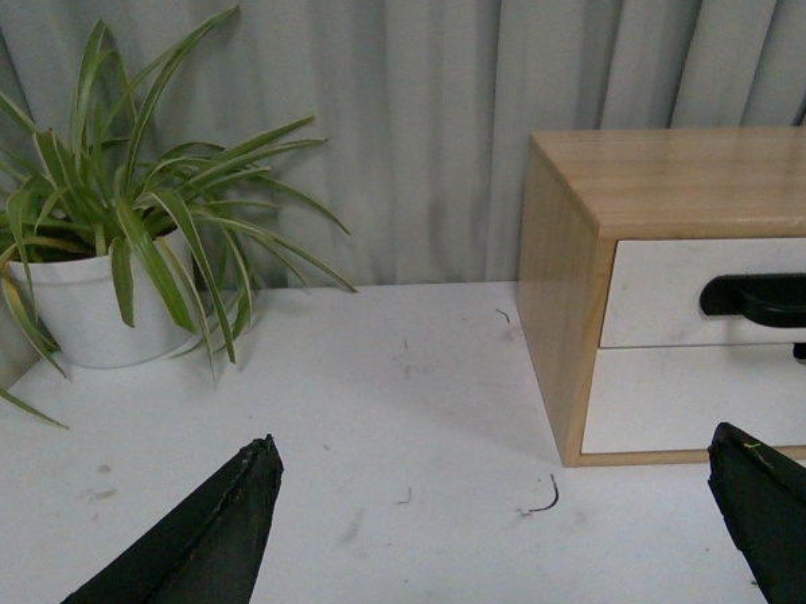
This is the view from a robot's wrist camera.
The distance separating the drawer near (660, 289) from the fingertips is 28 cm.
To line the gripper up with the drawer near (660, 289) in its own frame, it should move 14 cm to the right and 9 cm down.
